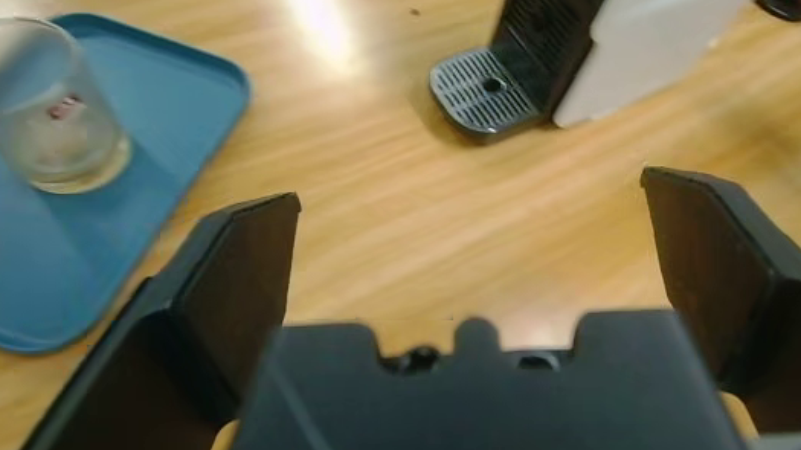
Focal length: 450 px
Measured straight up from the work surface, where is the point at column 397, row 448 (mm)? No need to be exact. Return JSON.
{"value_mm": 254}

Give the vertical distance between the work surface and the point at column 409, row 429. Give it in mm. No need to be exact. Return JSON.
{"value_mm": 254}

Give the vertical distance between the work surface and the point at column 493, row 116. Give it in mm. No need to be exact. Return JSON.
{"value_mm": 25}

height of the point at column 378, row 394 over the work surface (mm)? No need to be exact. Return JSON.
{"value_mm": 251}

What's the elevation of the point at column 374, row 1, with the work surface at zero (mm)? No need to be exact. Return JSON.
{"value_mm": 0}

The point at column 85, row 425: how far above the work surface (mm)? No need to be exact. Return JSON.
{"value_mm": 230}

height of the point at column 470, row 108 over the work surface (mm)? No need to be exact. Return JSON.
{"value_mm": 26}

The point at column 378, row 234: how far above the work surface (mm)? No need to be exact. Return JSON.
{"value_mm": 0}

